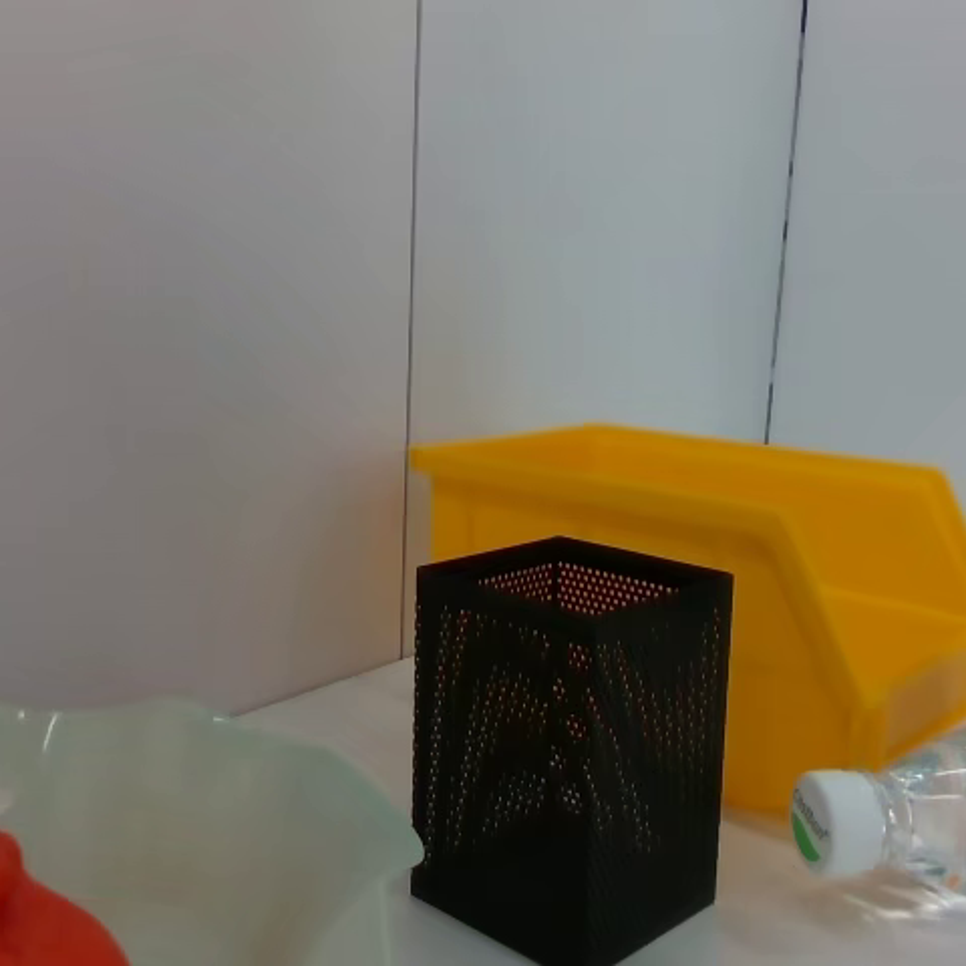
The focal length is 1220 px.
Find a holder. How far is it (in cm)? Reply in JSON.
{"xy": [574, 755], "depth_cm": 33.9}
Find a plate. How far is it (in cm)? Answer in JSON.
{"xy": [216, 773], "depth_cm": 38.3}
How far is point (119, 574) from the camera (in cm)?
48.3
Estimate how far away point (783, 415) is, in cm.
89.8
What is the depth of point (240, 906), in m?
0.359
